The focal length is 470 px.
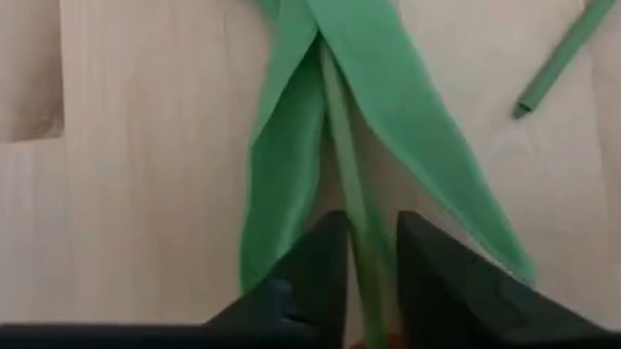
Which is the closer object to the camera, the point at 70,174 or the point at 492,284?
the point at 492,284

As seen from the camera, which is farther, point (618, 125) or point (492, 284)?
point (618, 125)

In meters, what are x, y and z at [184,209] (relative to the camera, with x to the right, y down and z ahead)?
(-0.032, 0.009, 0.123)

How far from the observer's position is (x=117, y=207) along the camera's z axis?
125mm

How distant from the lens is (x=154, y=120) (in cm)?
12.4

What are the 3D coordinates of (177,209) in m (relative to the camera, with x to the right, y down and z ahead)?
(-0.034, 0.009, 0.124)

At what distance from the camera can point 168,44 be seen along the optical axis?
0.406ft

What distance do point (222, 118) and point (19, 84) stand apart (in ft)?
0.19

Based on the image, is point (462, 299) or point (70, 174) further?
point (70, 174)

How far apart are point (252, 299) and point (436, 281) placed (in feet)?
0.10

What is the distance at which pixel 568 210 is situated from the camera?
11.3 centimetres

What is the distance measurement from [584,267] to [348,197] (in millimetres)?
60

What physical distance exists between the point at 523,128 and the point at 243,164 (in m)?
0.07

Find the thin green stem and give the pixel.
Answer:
(356, 209)

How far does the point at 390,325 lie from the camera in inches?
4.32

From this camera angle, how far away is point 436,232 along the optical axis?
91mm

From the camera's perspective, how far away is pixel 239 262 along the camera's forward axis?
0.12 meters

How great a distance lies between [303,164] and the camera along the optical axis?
0.11 meters
